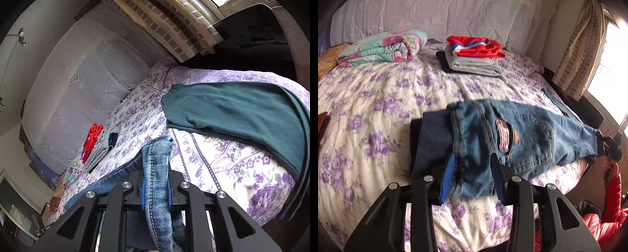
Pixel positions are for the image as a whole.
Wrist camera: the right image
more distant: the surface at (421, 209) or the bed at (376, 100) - the bed at (376, 100)
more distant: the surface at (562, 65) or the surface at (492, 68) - the surface at (562, 65)
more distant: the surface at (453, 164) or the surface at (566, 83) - the surface at (566, 83)
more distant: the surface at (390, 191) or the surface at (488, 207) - the surface at (488, 207)
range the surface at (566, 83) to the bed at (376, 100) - 1079 millimetres
